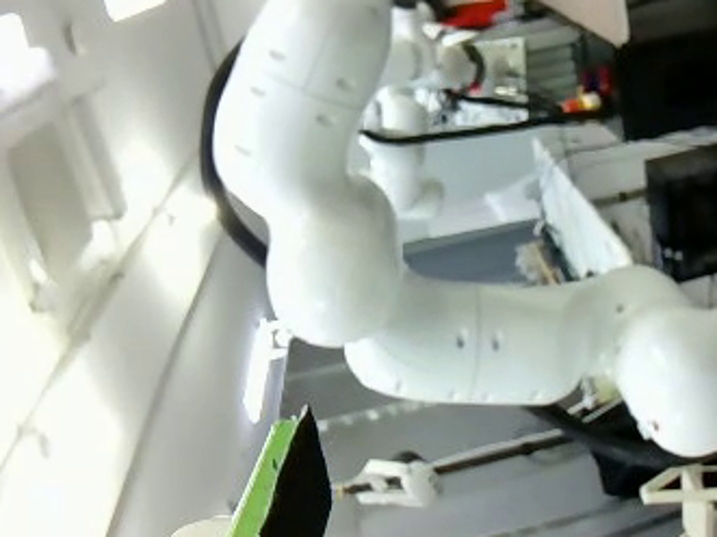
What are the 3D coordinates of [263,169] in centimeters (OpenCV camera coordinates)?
(-6.9, -6.9, 56.3)

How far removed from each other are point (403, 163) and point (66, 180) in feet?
5.883

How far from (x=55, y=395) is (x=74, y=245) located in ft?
2.200

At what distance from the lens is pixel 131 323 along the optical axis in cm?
317.4

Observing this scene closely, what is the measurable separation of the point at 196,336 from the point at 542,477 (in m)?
1.869

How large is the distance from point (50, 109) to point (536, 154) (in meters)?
1.843

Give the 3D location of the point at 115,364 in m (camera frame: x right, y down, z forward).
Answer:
(-0.927, 0.369, 2.927)

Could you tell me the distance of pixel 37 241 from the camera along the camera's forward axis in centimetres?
260.2

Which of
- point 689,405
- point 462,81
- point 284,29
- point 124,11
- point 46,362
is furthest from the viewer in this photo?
point 124,11

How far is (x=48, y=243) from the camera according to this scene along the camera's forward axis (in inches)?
105.30

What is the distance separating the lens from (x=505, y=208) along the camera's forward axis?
8.693 ft

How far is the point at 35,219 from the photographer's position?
8.617 ft

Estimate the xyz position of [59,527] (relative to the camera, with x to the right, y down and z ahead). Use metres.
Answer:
(-0.914, 0.778, 2.206)

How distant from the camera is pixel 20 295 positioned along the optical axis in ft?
7.858

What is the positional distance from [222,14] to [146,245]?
288.2cm

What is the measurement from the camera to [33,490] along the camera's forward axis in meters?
2.142

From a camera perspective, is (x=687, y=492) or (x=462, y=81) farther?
(x=687, y=492)

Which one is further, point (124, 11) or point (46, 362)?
point (124, 11)

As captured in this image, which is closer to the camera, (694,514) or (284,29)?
(284,29)

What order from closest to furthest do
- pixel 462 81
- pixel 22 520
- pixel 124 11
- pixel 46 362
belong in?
pixel 462 81 → pixel 22 520 → pixel 46 362 → pixel 124 11

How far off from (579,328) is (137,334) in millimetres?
2764

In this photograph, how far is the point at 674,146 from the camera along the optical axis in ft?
8.917

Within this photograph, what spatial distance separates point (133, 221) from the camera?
3.564 m
